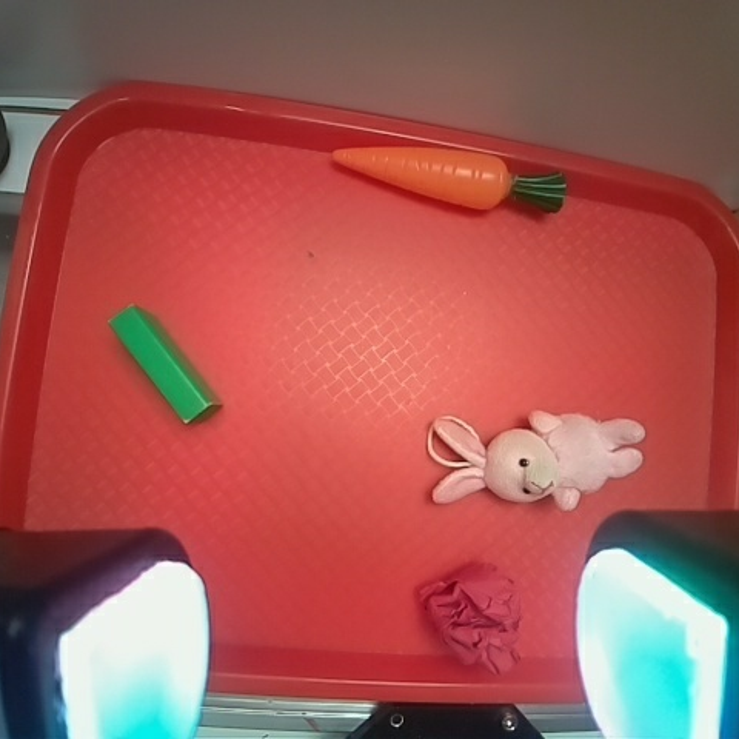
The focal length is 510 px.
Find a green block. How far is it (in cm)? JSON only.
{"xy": [163, 364], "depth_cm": 24.0}
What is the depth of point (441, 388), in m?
0.278
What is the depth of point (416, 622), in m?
0.268
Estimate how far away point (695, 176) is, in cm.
28.7
